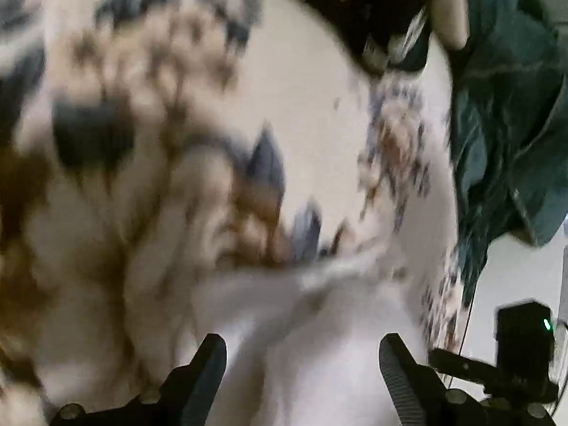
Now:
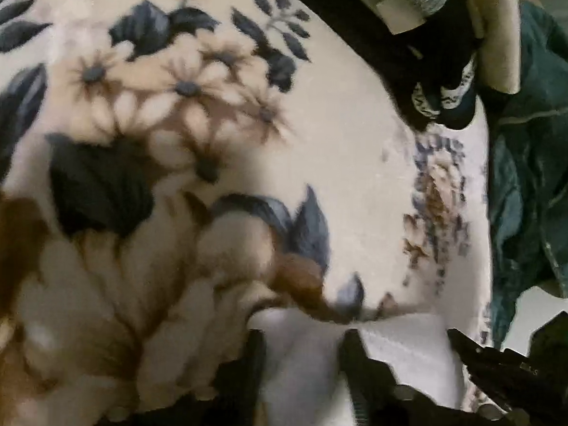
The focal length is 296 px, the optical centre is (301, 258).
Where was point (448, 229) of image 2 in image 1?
[405, 171]
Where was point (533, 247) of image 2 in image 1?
[501, 195]
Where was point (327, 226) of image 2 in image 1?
[282, 162]
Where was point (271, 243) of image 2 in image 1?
[232, 175]
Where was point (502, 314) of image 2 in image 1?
[472, 257]
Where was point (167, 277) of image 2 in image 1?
[146, 203]
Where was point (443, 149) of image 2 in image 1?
[399, 98]
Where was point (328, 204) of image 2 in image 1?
[283, 144]
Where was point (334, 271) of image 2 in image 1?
[290, 200]
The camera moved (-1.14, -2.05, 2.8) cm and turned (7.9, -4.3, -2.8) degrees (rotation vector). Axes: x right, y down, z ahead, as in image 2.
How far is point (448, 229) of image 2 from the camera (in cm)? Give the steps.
In image 1: (405, 171)
Lens distortion: too large to triangulate
Depth ≈ 31.9 cm
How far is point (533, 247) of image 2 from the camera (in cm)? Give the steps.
In image 1: (501, 195)
Lens distortion: too large to triangulate
Depth ≈ 51.7 cm
